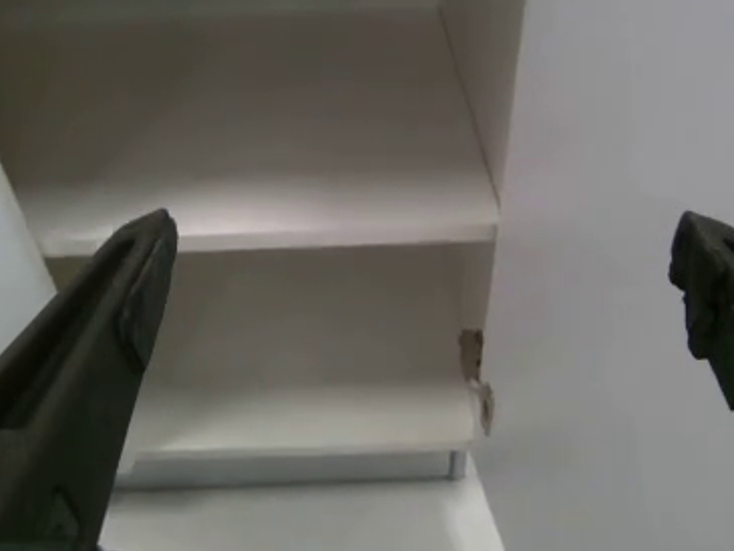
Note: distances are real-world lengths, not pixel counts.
The straight-line distance between the spot at pixel (169, 107) and the spot at pixel (9, 35) is 314 mm.
The straight-line distance between the spot at pixel (533, 451) and the spot at pixel (533, 202) is 194 mm.
The straight-line distance between the spot at pixel (447, 111) and the spot at pixel (564, 115) is 285 mm.
The distance from the camera to the spot at pixel (533, 202) comes out to 426 mm.
The distance from the camera to the spot at pixel (9, 35) is 808 mm.
As far as I can tell, the spot at pixel (43, 103) is 681 mm from the camera.
When the spot at pixel (533, 451) and the spot at pixel (169, 107) are compared by camera distance, the farther is the spot at pixel (169, 107).
